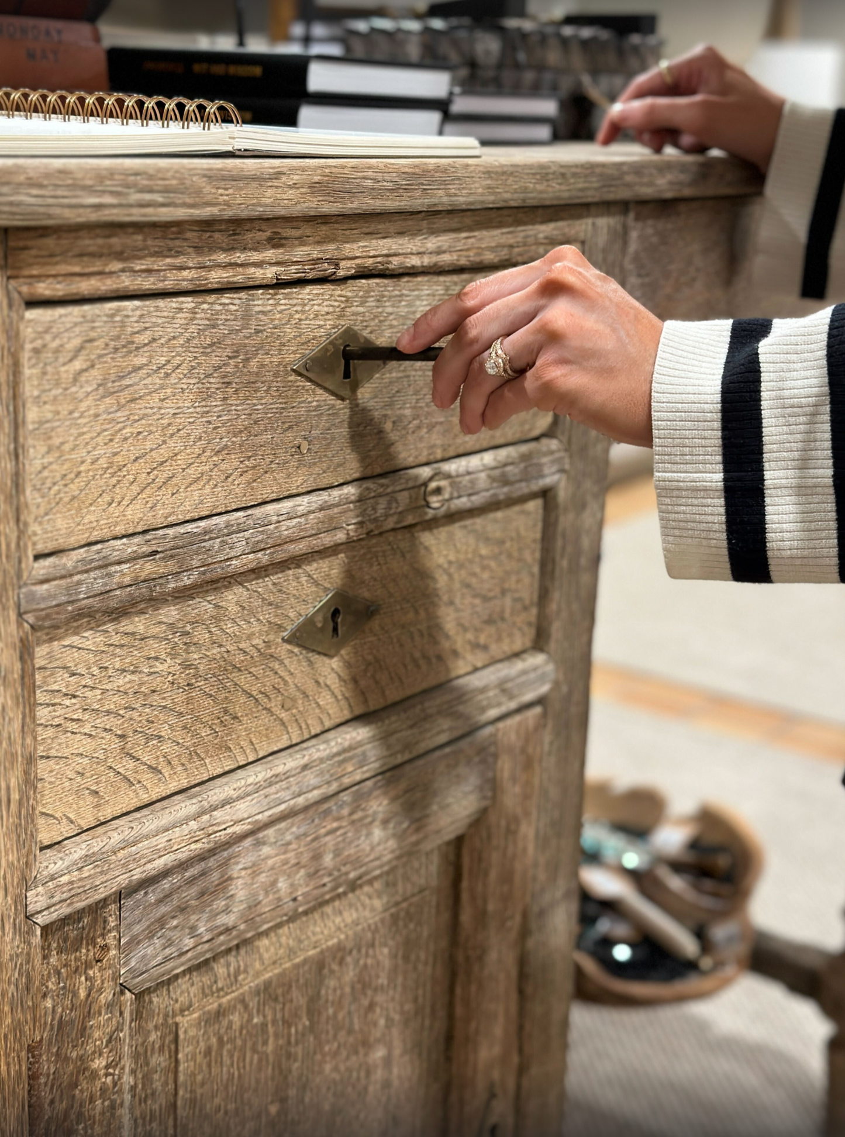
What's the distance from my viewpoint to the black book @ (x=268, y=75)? 133 centimetres.
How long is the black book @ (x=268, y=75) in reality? It comes to about 25 centimetres.
